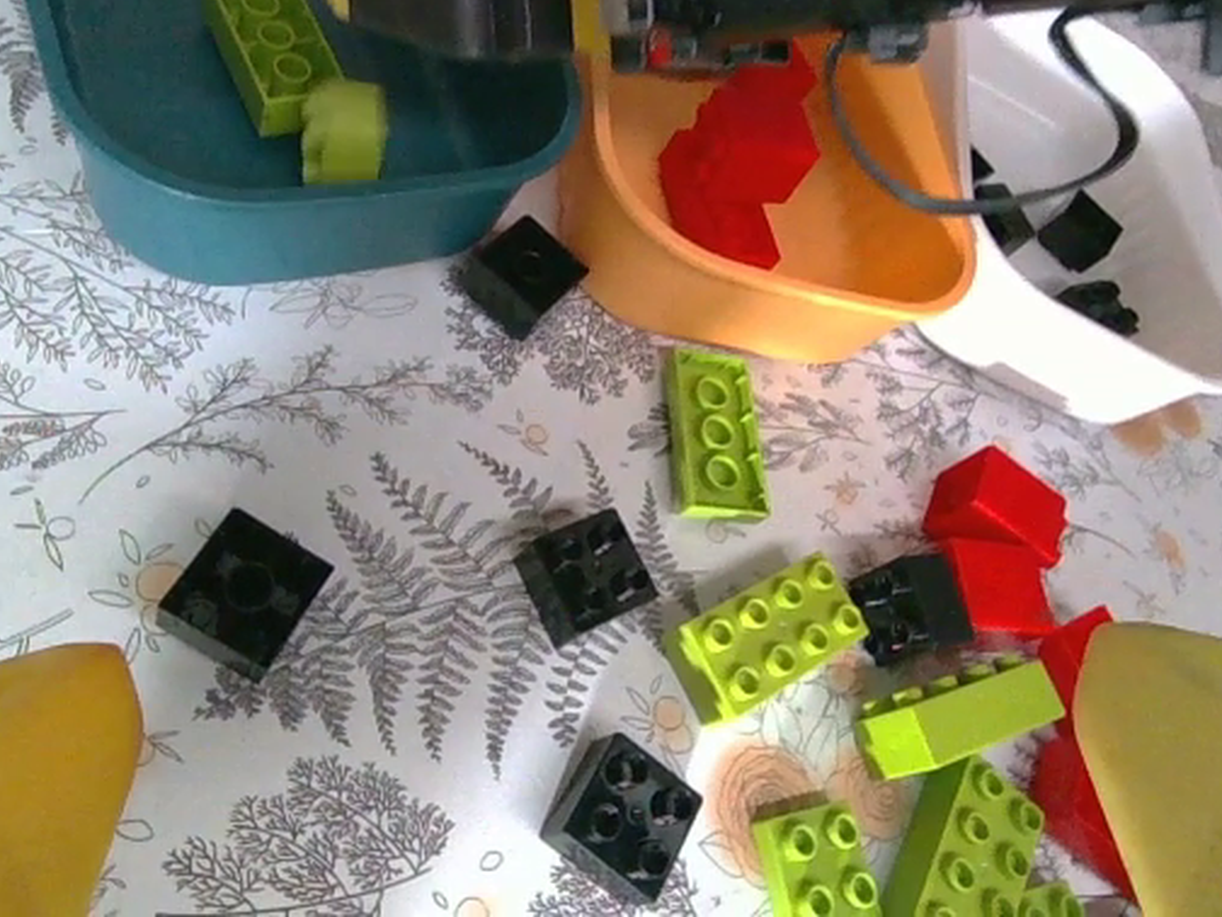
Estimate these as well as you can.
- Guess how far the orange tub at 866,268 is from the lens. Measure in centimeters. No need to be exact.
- ~42 cm
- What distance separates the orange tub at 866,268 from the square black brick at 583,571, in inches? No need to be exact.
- ~8 in
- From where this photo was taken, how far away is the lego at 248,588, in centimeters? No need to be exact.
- ~24 cm
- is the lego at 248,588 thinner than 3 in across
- yes
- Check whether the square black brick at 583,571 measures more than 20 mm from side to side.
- yes
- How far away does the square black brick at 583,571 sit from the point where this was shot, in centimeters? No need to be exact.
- ~29 cm
